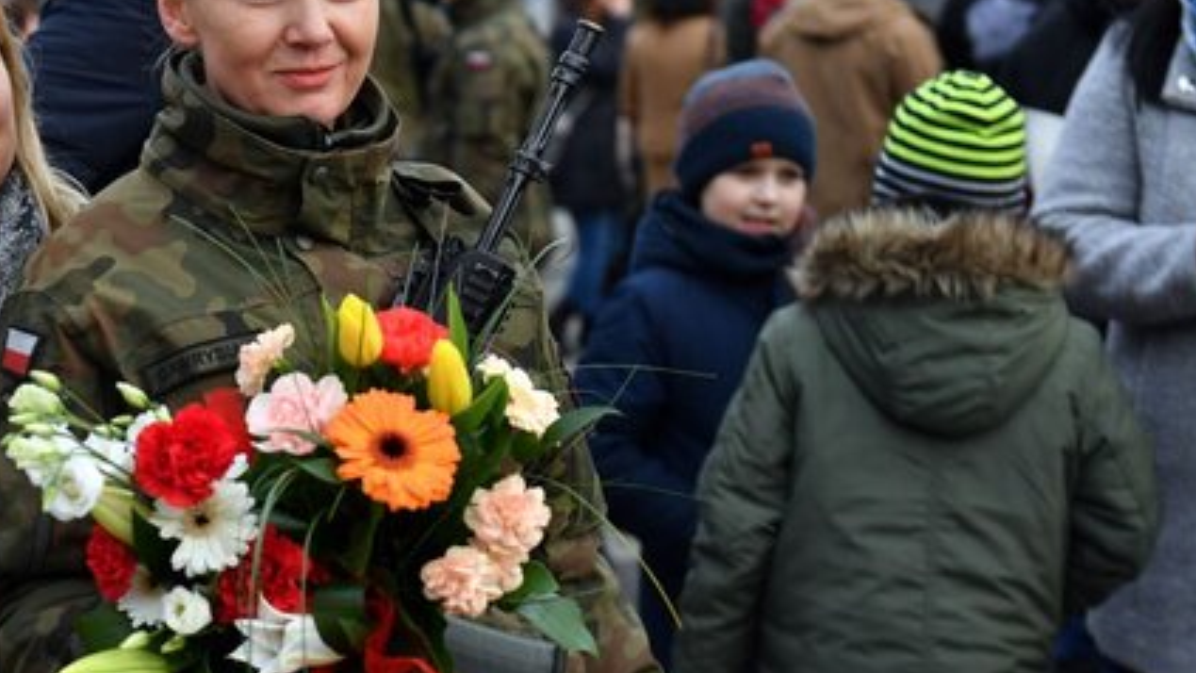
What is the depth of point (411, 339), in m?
2.35
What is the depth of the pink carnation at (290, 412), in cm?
232.0
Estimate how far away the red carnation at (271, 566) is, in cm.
231.1
